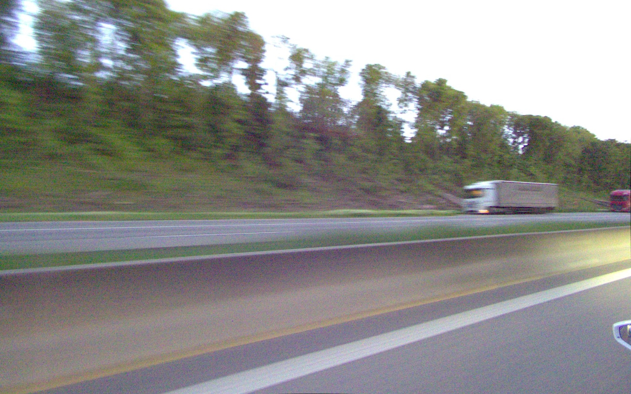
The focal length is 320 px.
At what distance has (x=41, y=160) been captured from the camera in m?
34.5

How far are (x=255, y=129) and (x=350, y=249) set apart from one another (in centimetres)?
4781

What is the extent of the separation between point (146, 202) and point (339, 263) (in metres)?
33.1

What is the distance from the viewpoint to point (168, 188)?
36.2 m

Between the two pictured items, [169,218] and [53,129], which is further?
[53,129]

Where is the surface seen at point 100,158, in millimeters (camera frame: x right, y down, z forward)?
(-22662, -4087, 33704)

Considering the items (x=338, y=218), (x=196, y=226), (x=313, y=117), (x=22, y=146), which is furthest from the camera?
(x=22, y=146)

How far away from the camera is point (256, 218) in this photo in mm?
22202

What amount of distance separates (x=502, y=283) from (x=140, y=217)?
19579mm

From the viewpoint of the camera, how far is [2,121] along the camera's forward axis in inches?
1438

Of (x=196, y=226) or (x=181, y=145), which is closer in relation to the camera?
(x=196, y=226)

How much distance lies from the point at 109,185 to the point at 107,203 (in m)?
3.83

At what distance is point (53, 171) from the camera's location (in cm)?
3255

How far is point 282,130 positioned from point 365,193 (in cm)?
1624

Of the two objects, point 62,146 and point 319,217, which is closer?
point 319,217

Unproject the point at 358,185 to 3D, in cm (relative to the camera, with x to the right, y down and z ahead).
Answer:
(672, -218, 5396)

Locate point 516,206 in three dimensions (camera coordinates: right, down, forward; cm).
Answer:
(2556, 85, 4160)

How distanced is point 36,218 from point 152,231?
8326mm

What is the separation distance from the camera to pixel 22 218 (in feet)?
54.5

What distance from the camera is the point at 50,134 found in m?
40.9

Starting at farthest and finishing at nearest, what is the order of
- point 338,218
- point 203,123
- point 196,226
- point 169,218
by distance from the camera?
point 203,123
point 338,218
point 169,218
point 196,226

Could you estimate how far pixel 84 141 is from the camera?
41783 mm

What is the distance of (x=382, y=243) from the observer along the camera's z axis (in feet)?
14.9
